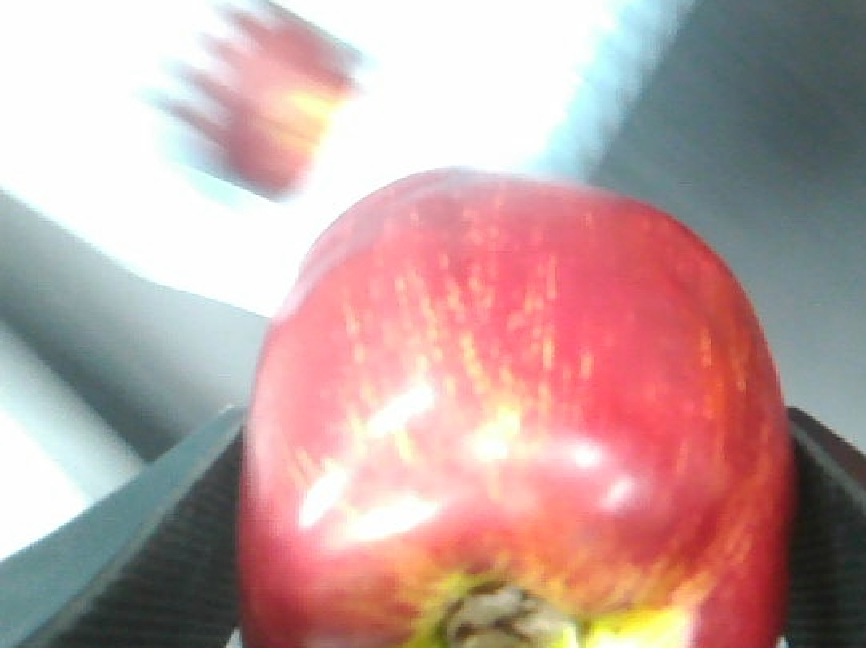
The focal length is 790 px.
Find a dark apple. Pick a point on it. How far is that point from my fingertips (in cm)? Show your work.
Where the fingertips would meet: pixel (514, 465), depth ~ 12.0 cm
Dark apple: pixel (517, 469), depth ~ 8.4 cm
Ahead = object depth - fingertip depth = 8.4 - 12.0 = -3.6 cm
Right of the fingertips ~ 0.0 cm
Down from the fingertips ~ -0.9 cm
Straight-line distance = sqrt(ahead**2 + right**2 + down**2) = sqrt((-3.6)**2 + 0.0**2 + (-0.9)**2) = 3.7 cm
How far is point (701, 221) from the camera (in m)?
0.30
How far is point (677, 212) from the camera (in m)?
0.31
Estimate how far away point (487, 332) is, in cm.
9.0
